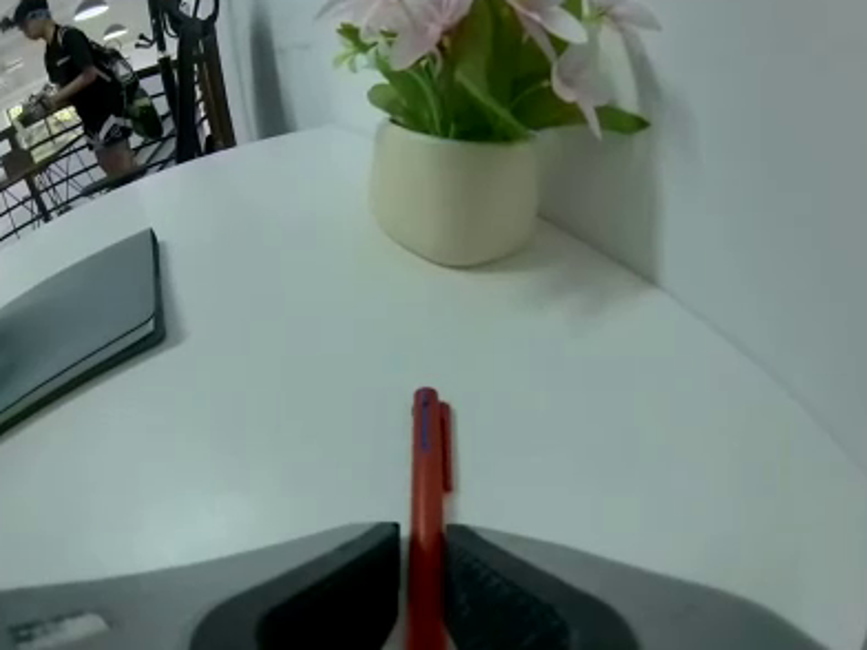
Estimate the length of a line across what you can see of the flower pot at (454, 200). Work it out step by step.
Physical span ≈ 7.6 cm
Edge pixels: (443, 265), (461, 142)
Span in pixels = √((461 - 443)² + (265 - 142)²) = 124 px
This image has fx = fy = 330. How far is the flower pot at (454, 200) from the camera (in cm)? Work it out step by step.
Distance from the camera = focal length · physical span / span in pixels = 330 · 7.6 / 124 = 20.2 cm
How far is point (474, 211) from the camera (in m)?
0.19
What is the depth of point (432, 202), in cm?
19.2
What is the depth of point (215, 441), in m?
0.13
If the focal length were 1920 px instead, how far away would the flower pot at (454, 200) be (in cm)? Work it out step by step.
Distance from the camera = focal length · physical span / span in pixels = 1920 · 7.6 / 124 = 117.7 cm
